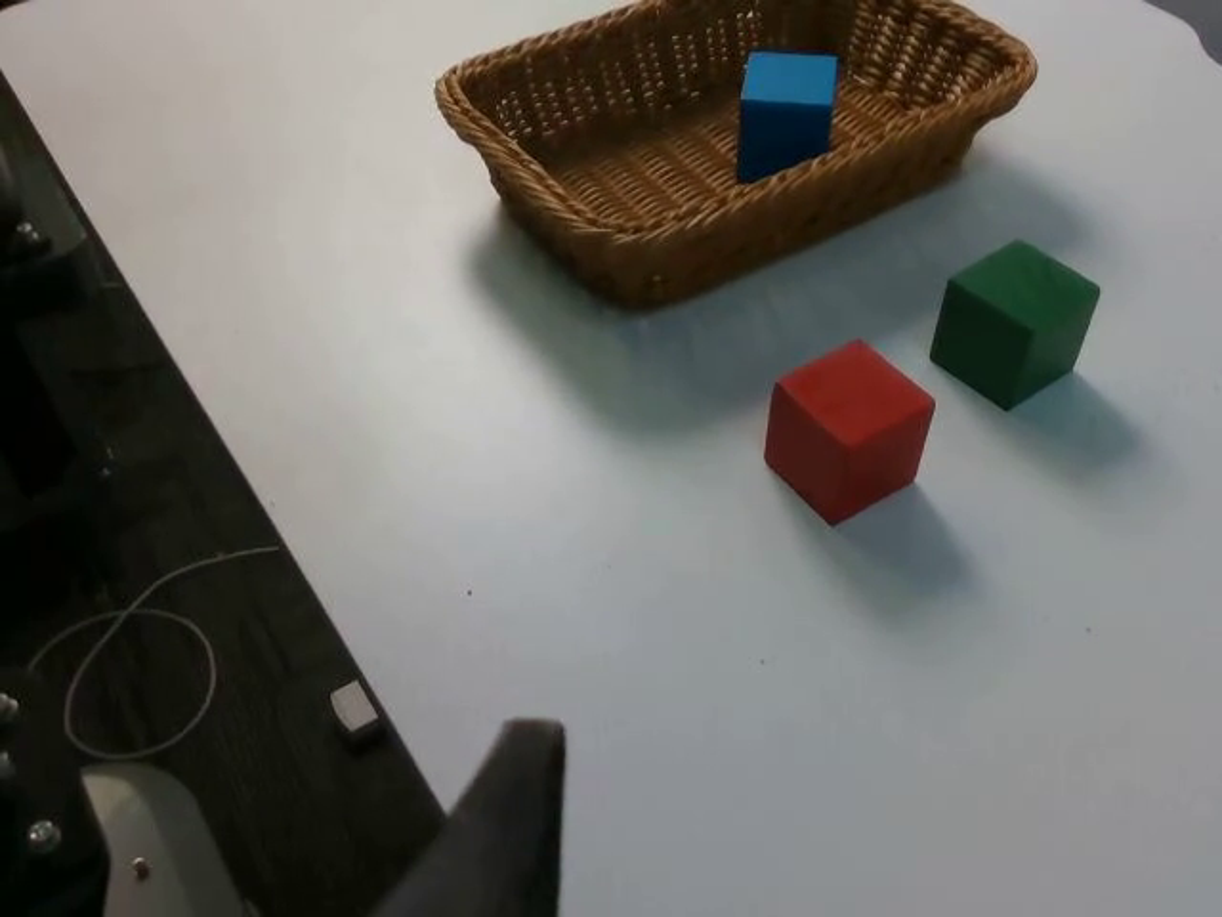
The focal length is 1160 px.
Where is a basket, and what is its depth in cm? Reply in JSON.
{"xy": [600, 123], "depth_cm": 70.4}
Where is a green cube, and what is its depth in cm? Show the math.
Location: (1016, 310)
Edges: (974, 386), (1051, 258)
Size in pixels = sqrt((1051 - 974)^2 + (386 - 258)^2) = 149 px
Actual size ≈ 6.8 cm
Distance from the camera = focal length * actual size / size in pixels = 1160 * 6.8 / 149 = 52.9 cm
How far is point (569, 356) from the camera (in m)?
0.588
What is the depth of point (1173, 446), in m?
0.544
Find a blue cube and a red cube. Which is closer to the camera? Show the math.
Blue cube: pixel (787, 100), depth ≈ 62.7 cm
Red cube: pixel (850, 419), depth ≈ 48.6 cm
Compare the depths: 48.6 < 62.7
Closer: red cube
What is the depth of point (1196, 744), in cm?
43.9
